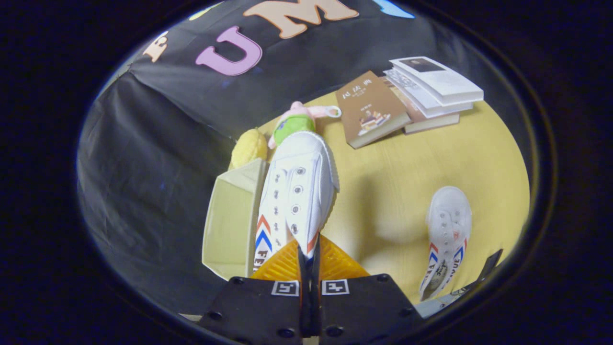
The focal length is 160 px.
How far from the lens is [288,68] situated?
1.746ft

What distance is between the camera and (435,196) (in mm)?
215

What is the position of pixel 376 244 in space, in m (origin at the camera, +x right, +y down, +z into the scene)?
(0.130, 0.148, 0.266)

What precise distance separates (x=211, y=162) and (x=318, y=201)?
0.927 metres

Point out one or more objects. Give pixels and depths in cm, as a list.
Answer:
- yellow plush ball (249,147): 52.0 cm
- brown book (371,108): 32.7 cm
- yellow table (383,182): 30.8 cm
- white canvas shoe (297,191): 13.1 cm
- pale storage box (230,220): 37.1 cm

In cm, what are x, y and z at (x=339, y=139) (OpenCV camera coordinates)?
(8.0, -12.4, 42.0)

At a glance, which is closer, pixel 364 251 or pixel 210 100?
pixel 364 251

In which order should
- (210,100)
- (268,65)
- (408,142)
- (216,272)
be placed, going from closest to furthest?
(216,272)
(408,142)
(268,65)
(210,100)

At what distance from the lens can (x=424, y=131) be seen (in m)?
0.289

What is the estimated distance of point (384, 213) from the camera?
282mm

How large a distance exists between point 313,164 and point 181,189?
33.32 inches

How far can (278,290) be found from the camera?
58mm

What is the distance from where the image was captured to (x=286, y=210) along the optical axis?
0.131 meters

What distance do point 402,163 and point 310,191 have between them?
0.268 meters

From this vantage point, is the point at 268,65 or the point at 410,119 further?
the point at 268,65

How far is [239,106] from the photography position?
0.714 m

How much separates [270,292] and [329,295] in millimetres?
29

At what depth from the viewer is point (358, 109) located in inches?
14.24
